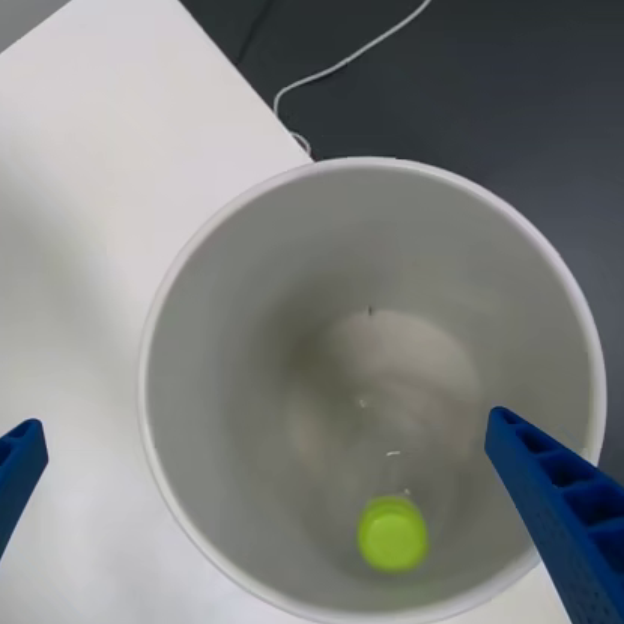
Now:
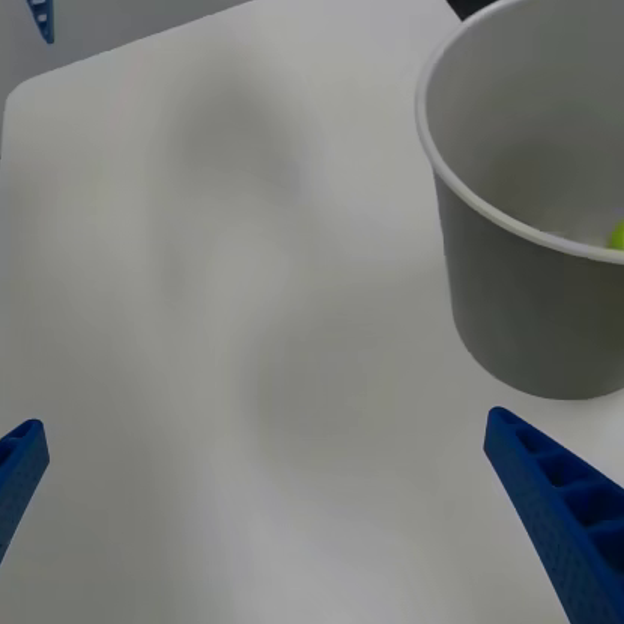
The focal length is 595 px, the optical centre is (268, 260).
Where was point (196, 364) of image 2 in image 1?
[59, 560]
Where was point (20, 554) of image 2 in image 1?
out of view
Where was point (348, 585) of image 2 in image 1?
out of view
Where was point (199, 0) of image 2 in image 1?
out of view
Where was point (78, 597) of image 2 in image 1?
out of view
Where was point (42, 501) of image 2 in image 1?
out of view
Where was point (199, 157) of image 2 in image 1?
out of view
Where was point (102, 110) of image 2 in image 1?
out of view
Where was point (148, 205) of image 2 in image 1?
out of view
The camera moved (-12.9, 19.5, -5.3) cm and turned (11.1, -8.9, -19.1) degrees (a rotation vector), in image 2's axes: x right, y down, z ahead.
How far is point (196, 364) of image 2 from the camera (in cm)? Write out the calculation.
In image 1: (59, 560)
Lens distortion: small
Without the rotation = (59, 560) rotated by (-11.1, 8.9, 19.1) degrees = (31, 618)
Parallax in y = 618 - 364 = 254 px
Pixels from centre = 618 - 260 = 358 px
Depth = (focal length × move down - pixels from centre × move ahead) / parallax = (595 × 19.5 - 358 × (-5.3)) / 254 = (11602.5 - (-1897.4)) / 254 = 13499.9 / 254 = 53.1 cm
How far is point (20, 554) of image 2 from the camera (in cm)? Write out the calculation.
In image 1: out of view, so can't triangulate
Depth by eye ≈ 46.7 cm
